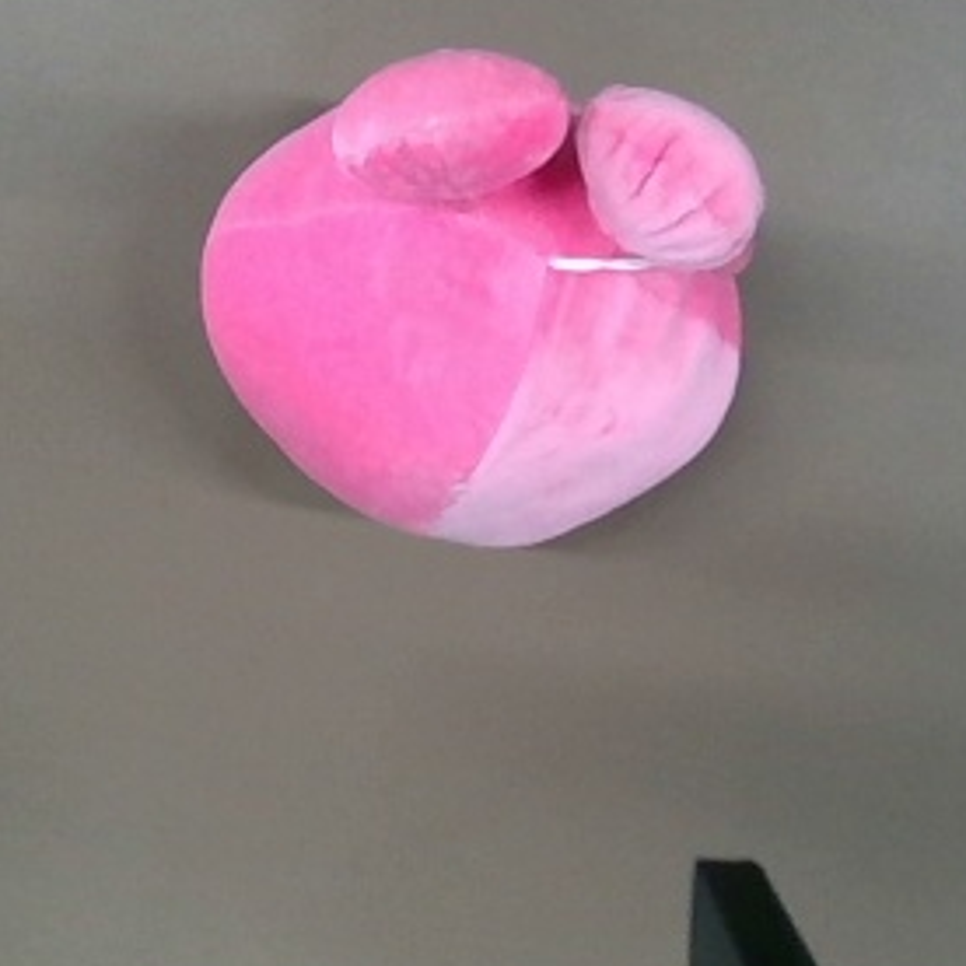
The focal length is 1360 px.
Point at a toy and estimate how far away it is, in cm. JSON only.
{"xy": [470, 281], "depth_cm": 38.9}
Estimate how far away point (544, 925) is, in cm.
58.5
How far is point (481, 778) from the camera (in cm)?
57.3
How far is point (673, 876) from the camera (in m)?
0.580
